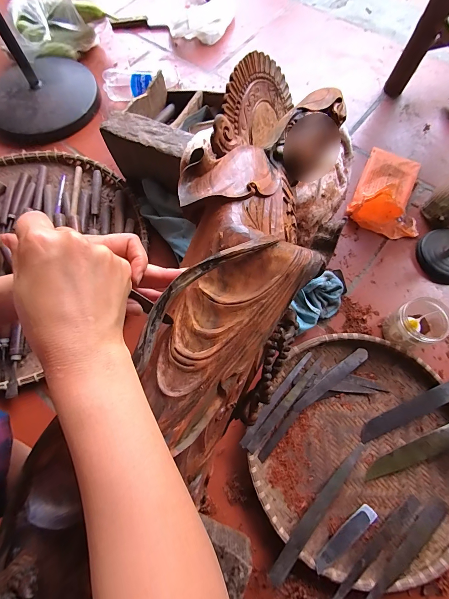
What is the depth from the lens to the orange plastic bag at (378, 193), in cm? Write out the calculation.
Opposite edges: (382, 149), (382, 236)
Real size parallel to the image plane ≈ 17.9 cm
Apparent size = 236 - 149 = 87 px
Focal length ≈ 280 px
Depth = focal length · real size / apparent size = 280 · 17.9 / 87 = 57.6 cm
